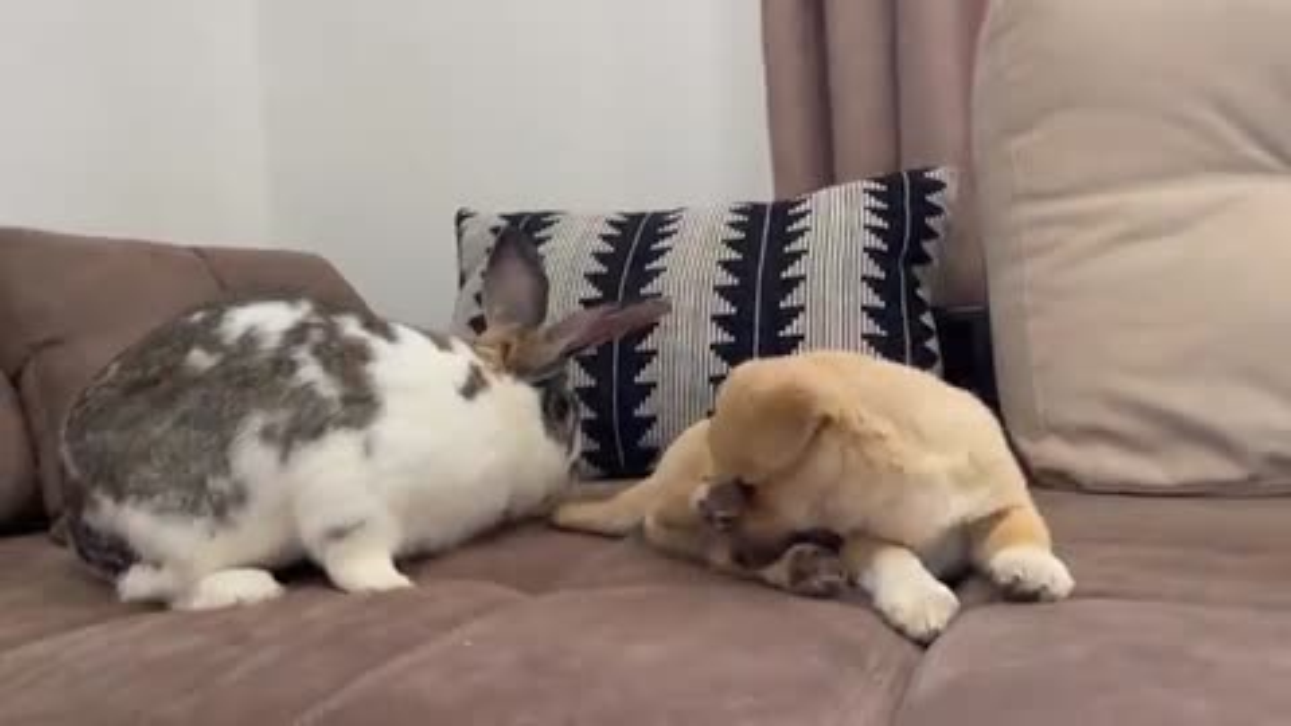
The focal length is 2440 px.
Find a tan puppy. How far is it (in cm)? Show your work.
Location: (845, 482)
Edge pixels: (560, 509), (1039, 514)
Apparent size = √((1039 − 560)² + (514 − 509)²) = 479 px
Physical size ≈ 33.6 cm
Depth = focal length × physical size / apparent size = 2440 × 33.6 / 479 = 171.2 cm
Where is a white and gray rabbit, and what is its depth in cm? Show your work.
Location: (321, 439)
Edge pixels: (68, 504), (665, 310)
Apparent size = √((665 − 68)² + (504 − 310)²) = 628 px
Physical size ≈ 47.3 cm
Depth = focal length × physical size / apparent size = 2440 × 47.3 / 628 = 183.8 cm
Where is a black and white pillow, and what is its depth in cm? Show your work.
Location: (724, 297)
Edge pixels: (466, 334), (940, 243)
Apparent size = √((940 − 466)² + (334 − 243)²) = 483 px
Physical size ≈ 44.0 cm
Depth = focal length × physical size / apparent size = 2440 × 44.0 / 483 = 222.3 cm
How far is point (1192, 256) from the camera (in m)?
2.026
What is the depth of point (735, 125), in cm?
275.3
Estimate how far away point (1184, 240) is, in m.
2.039
